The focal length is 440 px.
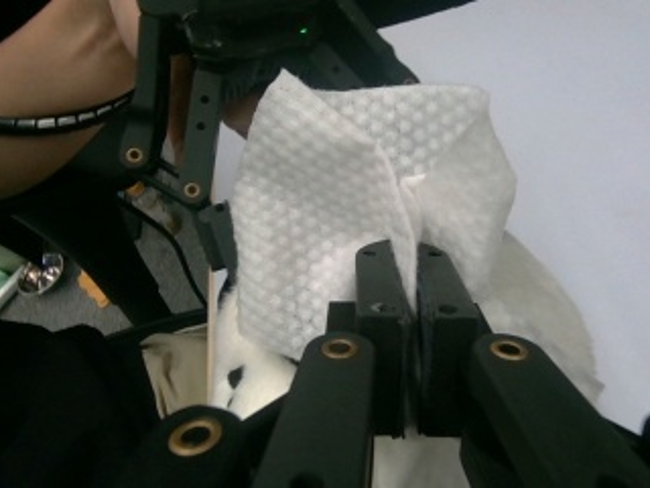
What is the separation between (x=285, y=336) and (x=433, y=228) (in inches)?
1.95

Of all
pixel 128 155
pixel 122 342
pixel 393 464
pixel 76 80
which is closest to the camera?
pixel 393 464

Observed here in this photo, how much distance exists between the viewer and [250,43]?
171mm

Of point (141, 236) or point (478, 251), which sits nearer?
point (478, 251)

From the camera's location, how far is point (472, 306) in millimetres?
77

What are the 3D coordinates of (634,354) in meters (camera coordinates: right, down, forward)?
(0.170, 0.061, 0.229)

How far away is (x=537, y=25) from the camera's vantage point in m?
0.407

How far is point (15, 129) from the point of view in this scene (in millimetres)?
283

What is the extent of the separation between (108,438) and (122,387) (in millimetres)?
48

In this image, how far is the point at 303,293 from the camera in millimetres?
121

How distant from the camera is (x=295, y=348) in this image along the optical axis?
0.122 m

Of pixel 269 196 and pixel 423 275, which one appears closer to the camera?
pixel 423 275

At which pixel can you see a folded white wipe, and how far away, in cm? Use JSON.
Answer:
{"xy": [350, 192], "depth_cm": 11.4}

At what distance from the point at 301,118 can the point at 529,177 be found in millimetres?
253

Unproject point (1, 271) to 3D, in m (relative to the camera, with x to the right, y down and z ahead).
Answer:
(-0.896, 0.076, 1.279)

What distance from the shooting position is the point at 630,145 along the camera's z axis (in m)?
0.307

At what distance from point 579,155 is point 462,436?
0.306 metres

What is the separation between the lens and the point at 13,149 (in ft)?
0.995
